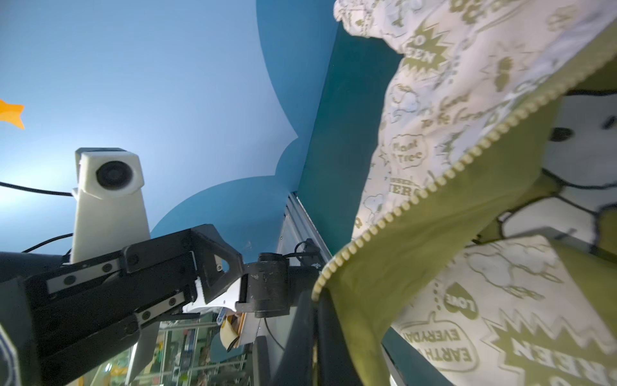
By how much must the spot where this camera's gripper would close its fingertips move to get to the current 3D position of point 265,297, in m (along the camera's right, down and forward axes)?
(-0.066, 0.118, 0.229)

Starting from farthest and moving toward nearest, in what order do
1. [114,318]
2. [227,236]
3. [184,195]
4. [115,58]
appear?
[227,236]
[184,195]
[115,58]
[114,318]

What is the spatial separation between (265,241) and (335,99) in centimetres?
47.4

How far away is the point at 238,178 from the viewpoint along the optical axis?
62.2 cm

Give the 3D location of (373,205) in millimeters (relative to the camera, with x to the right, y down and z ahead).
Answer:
(88, 37, 301)

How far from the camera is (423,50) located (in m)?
0.23

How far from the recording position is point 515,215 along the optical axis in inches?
6.41

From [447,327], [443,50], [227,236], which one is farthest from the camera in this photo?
[227,236]

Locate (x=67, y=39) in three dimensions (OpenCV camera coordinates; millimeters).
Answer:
(-484, -253, 429)

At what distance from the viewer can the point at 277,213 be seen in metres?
0.70

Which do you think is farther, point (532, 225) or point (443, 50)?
point (443, 50)

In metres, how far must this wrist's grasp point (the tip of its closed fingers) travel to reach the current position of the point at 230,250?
0.10

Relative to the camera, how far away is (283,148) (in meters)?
0.64

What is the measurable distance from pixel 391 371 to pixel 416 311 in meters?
0.08

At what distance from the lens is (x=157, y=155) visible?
541 millimetres

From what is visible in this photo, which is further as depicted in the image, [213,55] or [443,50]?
[213,55]

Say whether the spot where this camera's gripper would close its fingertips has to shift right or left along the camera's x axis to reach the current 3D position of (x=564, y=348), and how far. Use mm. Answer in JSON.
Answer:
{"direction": "right", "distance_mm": 157}

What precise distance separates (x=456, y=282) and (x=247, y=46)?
0.58 meters

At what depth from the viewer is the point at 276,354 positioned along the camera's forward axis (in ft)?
0.20

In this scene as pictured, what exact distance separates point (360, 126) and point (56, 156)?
2.167 feet

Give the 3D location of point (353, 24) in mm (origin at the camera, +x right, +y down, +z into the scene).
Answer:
(75, -242, 372)

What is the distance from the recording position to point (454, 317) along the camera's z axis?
0.19m

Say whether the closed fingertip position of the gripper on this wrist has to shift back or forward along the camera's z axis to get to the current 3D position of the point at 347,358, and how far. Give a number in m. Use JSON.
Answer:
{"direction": "back", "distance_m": 0.033}

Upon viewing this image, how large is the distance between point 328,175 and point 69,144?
0.58 meters

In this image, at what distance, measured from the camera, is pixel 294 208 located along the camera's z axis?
24.51 inches

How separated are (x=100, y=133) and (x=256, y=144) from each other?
34.7 centimetres
